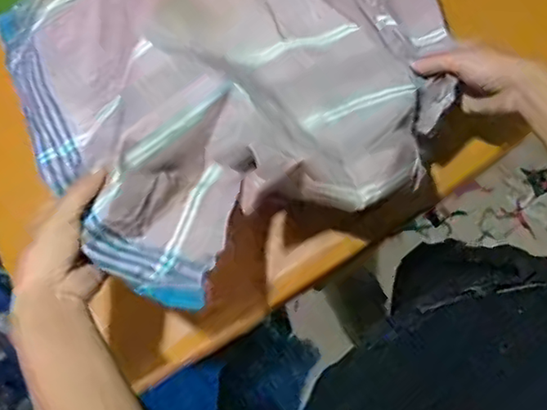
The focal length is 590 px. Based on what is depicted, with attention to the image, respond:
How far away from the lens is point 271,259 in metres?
0.614

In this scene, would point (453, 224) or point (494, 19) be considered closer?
point (494, 19)

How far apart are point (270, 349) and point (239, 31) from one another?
883 mm

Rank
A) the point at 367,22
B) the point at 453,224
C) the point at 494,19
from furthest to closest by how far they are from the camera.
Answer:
the point at 453,224 > the point at 494,19 > the point at 367,22

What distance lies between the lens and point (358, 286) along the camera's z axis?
1.332 meters

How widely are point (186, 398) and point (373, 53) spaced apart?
66.8 centimetres

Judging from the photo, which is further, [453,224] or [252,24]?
[453,224]

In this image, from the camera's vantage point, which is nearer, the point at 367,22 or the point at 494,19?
the point at 367,22

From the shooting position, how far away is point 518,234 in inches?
51.23

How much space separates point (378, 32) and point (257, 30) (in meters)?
0.112

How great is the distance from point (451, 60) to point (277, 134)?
0.561 ft

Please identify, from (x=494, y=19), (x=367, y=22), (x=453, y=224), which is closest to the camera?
(x=367, y=22)

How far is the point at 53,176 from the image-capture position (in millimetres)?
485

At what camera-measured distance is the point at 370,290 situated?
1.327 m

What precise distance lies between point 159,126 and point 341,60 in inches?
7.24

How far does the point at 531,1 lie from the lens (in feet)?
3.201

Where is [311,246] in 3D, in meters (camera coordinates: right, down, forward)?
(0.041, 0.041, 0.621)

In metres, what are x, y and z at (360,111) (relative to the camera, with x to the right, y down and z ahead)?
(0.078, -0.084, 0.520)

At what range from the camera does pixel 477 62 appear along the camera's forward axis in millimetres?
489

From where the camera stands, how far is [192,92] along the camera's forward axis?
452 millimetres

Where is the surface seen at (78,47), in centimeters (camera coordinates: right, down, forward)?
(-18.0, -14.6, 54.9)

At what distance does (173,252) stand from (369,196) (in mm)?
172

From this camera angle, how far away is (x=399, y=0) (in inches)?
23.15
